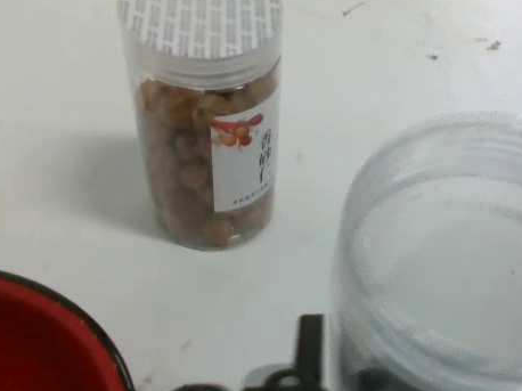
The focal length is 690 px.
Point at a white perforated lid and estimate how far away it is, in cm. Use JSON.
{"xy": [198, 40], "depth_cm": 25.9}
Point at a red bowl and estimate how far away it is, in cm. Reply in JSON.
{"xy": [49, 371], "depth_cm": 26.3}
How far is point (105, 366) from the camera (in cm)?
24.2
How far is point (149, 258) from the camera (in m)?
0.342
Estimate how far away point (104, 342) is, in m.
0.247
